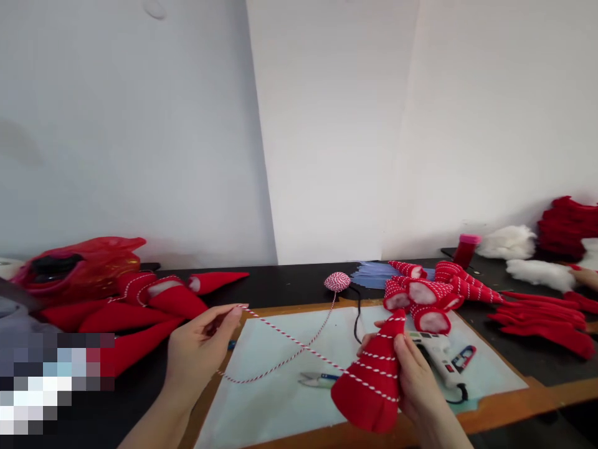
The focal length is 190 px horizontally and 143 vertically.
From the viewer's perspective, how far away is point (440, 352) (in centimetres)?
32.3

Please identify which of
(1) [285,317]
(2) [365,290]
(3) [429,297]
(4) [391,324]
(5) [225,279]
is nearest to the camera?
(4) [391,324]

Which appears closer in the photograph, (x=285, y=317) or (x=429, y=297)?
(x=429, y=297)

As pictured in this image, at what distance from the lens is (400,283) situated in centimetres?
53.4

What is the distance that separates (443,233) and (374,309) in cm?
75.5

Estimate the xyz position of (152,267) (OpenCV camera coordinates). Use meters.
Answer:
(-0.548, 0.223, 0.959)

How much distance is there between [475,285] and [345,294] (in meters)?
0.41

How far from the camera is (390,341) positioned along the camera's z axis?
0.24 m

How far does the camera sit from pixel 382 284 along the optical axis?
0.59 meters

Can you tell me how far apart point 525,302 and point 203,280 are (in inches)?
36.66

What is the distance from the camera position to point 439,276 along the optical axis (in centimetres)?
55.7

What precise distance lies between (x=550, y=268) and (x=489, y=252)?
0.703 feet

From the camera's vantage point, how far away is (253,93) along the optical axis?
575 mm

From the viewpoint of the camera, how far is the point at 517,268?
1.771 ft

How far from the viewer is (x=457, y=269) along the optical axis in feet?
1.79

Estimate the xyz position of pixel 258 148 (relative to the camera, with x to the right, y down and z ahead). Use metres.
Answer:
(-0.110, -0.298, 0.642)

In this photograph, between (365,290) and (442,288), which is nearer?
(442,288)

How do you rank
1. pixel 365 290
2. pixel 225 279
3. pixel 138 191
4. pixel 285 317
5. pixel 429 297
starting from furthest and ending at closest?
pixel 138 191, pixel 225 279, pixel 365 290, pixel 285 317, pixel 429 297

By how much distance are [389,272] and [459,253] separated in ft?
1.12

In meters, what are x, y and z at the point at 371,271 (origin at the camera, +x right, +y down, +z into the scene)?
(0.262, 0.234, 0.676)

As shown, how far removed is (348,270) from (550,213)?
118.3 cm

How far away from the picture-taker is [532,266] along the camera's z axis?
52.1 cm
